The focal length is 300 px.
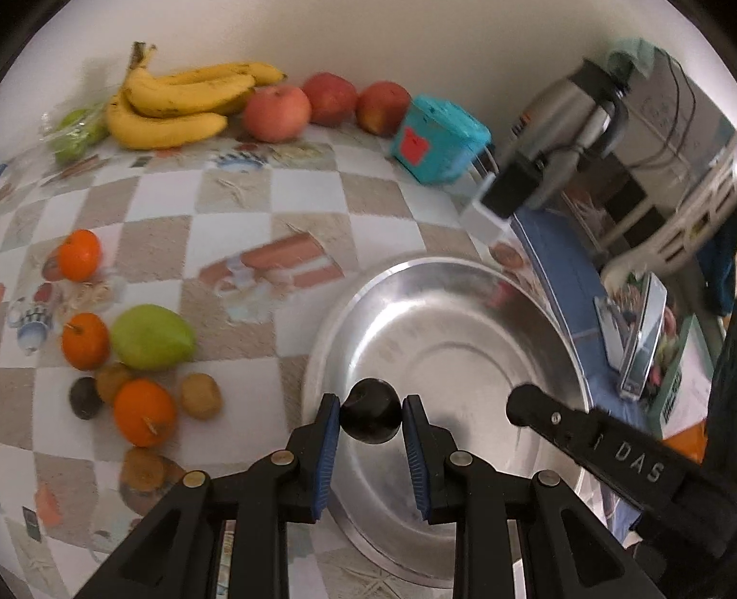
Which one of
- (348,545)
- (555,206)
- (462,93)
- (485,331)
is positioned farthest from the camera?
(555,206)

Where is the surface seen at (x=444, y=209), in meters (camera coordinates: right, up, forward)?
(0.083, 0.100, 0.308)

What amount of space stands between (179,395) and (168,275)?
0.287 ft

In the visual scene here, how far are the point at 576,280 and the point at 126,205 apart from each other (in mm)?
538

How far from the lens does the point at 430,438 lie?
3.50 inches

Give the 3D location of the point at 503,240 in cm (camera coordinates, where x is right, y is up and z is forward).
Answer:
(15.9, 7.2, 31.9)

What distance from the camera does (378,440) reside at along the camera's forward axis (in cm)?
11.7

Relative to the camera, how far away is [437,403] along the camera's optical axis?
0.633ft

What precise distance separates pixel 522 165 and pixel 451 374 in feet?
0.684

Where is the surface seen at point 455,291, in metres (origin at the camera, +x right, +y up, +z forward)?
(0.071, 0.007, 0.232)

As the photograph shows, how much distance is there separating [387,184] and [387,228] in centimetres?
6.8

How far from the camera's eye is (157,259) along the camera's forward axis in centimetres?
17.8

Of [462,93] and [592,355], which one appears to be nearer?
[592,355]

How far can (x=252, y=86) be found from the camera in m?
0.249

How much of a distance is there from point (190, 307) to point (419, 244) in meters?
0.195

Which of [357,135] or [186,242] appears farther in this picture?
[357,135]

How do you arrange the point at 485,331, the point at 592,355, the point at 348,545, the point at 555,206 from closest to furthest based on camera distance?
the point at 348,545
the point at 485,331
the point at 592,355
the point at 555,206

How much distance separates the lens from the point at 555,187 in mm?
375

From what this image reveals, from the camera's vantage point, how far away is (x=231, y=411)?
0.150m

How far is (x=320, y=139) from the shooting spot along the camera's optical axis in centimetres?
30.8

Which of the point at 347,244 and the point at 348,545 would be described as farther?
the point at 347,244

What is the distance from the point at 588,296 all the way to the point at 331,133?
41.5cm

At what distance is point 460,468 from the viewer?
0.071 meters
